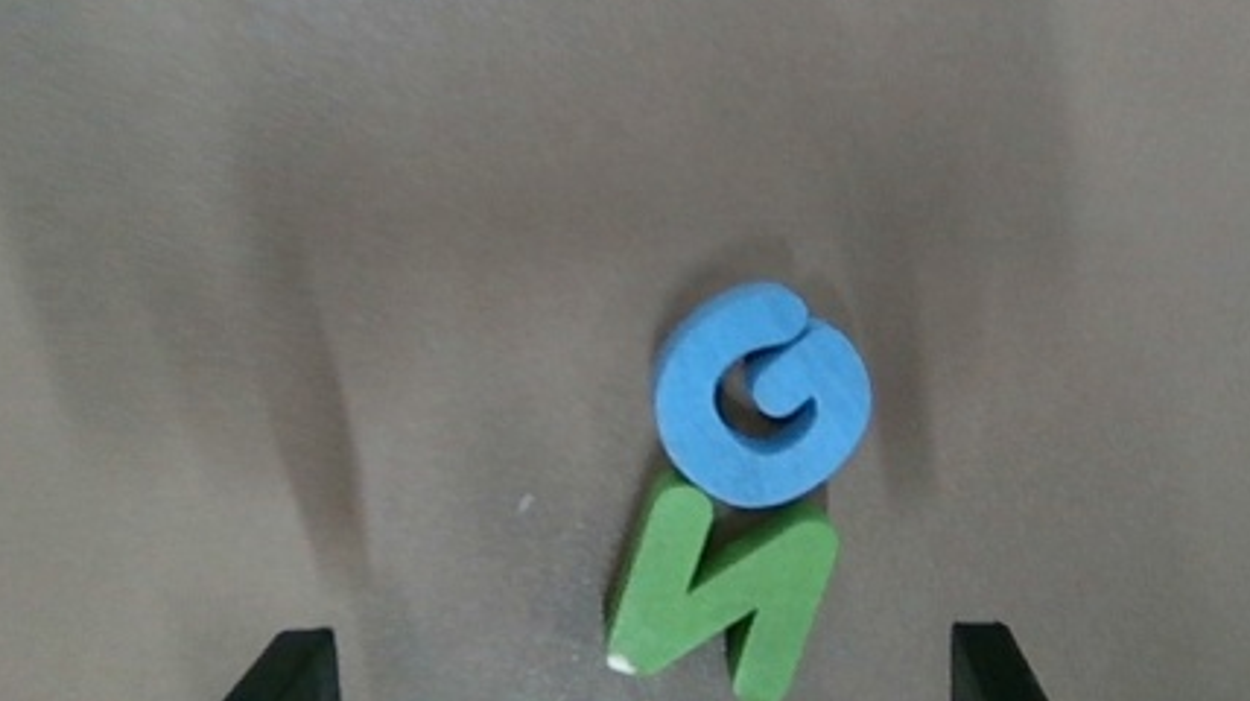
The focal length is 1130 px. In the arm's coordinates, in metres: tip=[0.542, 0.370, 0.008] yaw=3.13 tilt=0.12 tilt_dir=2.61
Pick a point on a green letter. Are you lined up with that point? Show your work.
Green letter: pixel (760, 585)
Spot straight below the gripper: (643, 636)
Error right in the image ≈ 0.018 m
Error up in the image ≈ 0.006 m
Image right, in the arm's axes = (cos(yaw), sin(yaw)) = (cos(3.13), sin(3.13)) = (-1.000, 0.012)
Image up, in the arm's axes = (-sin(yaw), cos(yaw)) = (-0.012, -1.000)
Move = error right * image right + error up * image up = 0.018 * (-1.000, 0.012) + 0.006 * (-0.012, -1.000) = (-0.018, -0.006) m
Goal = tip + move = (0.542, 0.370) + (-0.018, -0.006) = (0.524, 0.364) m
Length of the move = sqrt((-0.018)^2 + (-0.006)^2) = 0.019 m
Lined up (within 0.02 m)? 0.019 < 0.02, so yes
